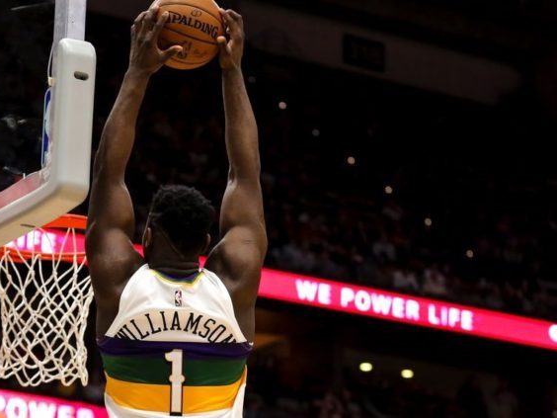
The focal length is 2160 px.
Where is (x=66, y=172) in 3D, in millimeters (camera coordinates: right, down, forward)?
(-470, -81, 4796)

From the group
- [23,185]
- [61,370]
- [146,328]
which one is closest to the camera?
[146,328]

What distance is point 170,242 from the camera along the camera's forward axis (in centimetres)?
451

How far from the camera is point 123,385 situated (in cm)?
443

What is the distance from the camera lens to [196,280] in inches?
177

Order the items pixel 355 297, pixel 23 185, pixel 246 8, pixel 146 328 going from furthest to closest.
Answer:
pixel 246 8, pixel 355 297, pixel 23 185, pixel 146 328

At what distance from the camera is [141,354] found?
440 cm

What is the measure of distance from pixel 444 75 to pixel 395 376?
368 centimetres

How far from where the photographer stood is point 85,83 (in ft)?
16.3

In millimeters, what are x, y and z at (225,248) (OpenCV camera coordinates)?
(-115, 86, 4701)

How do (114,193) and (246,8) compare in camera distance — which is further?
(246,8)

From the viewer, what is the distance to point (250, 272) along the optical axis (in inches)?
182

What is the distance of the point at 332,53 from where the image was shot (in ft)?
79.4

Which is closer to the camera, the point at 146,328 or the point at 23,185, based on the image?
the point at 146,328

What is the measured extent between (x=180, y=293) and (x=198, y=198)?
23cm

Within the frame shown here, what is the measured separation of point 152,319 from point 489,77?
21786 mm

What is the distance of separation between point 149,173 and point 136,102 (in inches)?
544

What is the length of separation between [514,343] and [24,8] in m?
14.8

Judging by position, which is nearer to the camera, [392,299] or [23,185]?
[23,185]

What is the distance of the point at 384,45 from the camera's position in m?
24.8

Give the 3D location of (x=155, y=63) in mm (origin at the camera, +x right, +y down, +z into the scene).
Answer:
(-272, -321, 4785)

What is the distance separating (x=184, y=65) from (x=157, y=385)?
103 cm

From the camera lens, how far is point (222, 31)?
515cm
